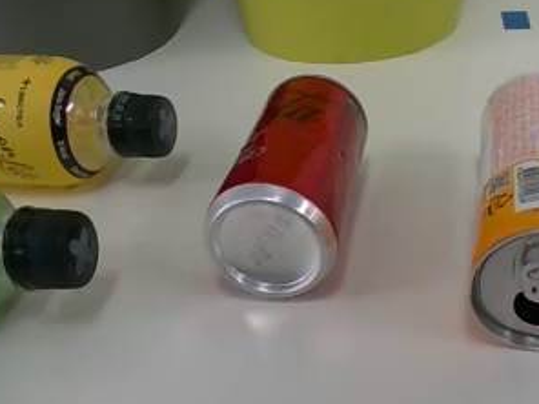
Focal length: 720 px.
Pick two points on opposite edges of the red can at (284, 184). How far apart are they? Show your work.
Physical span ≈ 4.9 cm
Edge pixels: (232, 171), (348, 200)
Apparent span = √((348 − 232)² + (200 − 171)²) = 120 px
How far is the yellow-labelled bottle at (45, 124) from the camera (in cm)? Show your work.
Physical span ≈ 6.1 cm
Edge pixels: (44, 185), (48, 57)
Apparent span = √((48 − 44)² + (185 − 57)²) = 128 px
Depth = focal length × physical span ÷ apparent span = 720 × 6.1 ÷ 128 = 34.3 cm
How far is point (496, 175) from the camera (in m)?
0.264
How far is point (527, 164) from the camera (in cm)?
25.7
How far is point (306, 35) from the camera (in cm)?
47.0
